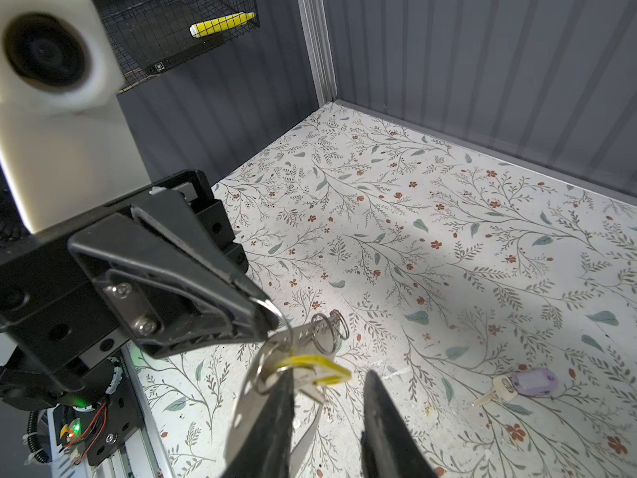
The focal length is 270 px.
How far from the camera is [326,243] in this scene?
49.3 centimetres

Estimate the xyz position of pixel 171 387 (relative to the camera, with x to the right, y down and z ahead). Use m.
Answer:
(-0.215, 0.203, 0.407)

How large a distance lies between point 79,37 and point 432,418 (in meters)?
0.403

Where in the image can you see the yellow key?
(316, 367)

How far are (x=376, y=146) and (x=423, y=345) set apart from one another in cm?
43.2

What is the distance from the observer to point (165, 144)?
2.059 feet

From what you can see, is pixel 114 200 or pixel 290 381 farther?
pixel 114 200

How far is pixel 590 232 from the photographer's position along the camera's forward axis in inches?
15.31

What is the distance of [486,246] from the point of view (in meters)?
0.417

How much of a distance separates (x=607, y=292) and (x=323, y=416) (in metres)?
0.404

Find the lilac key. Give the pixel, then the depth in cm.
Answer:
[532, 383], 30.2 cm

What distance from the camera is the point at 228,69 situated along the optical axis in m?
0.633

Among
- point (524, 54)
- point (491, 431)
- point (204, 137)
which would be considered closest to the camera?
point (491, 431)

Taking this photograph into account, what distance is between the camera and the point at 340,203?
544mm

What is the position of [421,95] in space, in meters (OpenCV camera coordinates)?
(0.243, -0.314, 0.611)

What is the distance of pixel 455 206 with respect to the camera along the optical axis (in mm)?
475

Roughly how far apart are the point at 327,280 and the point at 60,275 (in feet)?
1.191

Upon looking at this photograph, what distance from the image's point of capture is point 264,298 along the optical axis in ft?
0.315

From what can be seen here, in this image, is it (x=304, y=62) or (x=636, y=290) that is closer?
(x=636, y=290)
